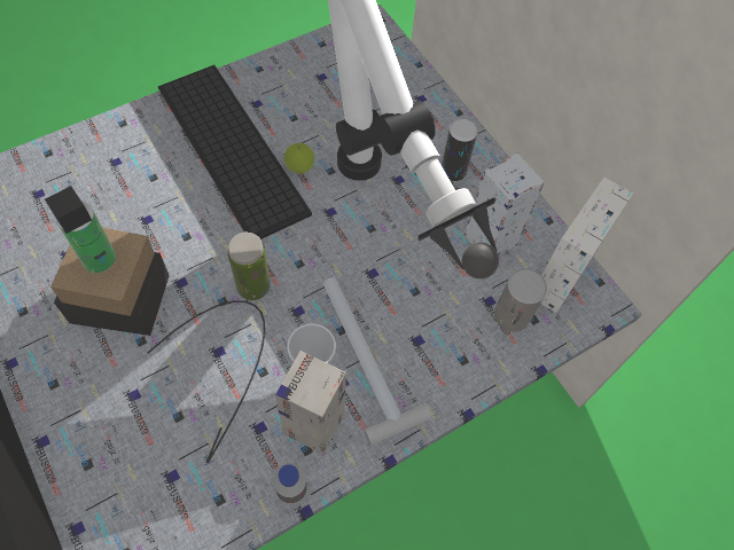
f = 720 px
The 3D distance between the box at (108, 283) and the spot at (632, 400) comes to 5 feet.
Looking through the camera, the box at (108, 283) is about 4 feet away.
Between the keyboard at (234, 152) and the bottle at (290, 484), the object deeper in the scene is the keyboard.
The z-distance from the camera to the can at (459, 149) is 4 feet.
